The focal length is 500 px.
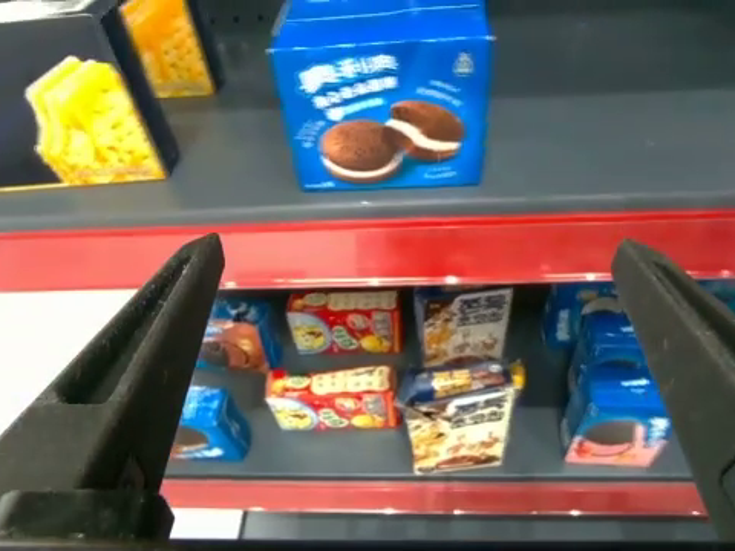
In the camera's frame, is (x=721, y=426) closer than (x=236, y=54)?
Yes

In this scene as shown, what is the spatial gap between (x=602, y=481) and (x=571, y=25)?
0.496 metres

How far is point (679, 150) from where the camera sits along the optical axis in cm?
31.2

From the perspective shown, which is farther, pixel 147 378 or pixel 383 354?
pixel 383 354

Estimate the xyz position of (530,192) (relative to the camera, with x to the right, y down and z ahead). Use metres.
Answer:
(0.098, -0.050, 0.299)

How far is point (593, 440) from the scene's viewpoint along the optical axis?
0.547 meters

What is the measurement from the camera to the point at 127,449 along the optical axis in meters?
0.079

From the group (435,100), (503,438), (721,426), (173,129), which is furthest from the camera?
(503,438)

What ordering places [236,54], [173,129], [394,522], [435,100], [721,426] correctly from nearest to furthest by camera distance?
[721,426] → [435,100] → [173,129] → [236,54] → [394,522]

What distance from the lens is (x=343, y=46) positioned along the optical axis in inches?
10.01

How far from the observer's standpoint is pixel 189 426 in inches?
23.22

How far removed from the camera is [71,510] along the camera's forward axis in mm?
62

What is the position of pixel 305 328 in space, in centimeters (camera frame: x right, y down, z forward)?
(-8.7, 7.5, 71.0)

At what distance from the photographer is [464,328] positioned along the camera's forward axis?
635mm

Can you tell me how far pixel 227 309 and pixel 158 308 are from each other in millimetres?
603

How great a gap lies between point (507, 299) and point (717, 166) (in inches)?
13.04

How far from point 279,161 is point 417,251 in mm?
119

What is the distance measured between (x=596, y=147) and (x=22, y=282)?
39.9cm

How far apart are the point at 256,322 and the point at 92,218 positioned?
1.204 ft

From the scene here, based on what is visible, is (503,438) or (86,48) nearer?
(86,48)

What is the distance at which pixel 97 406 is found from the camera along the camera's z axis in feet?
0.253

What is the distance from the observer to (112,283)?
34.1cm

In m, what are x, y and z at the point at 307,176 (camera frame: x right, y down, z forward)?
(-0.037, -0.061, 0.312)
